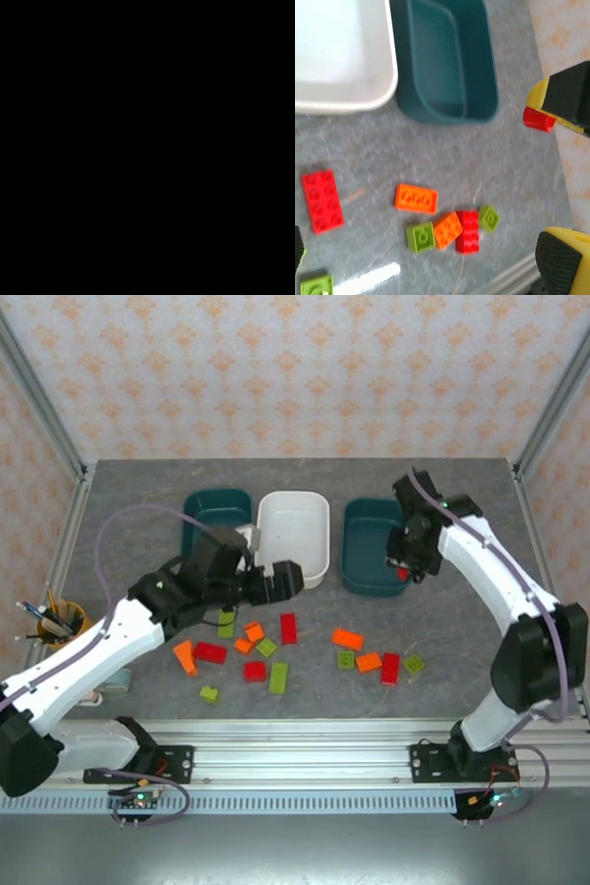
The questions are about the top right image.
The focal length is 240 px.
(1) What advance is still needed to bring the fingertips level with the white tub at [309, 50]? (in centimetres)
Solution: Approx. 24.1 centimetres
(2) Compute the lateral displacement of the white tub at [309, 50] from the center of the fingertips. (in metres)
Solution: 0.134 metres left
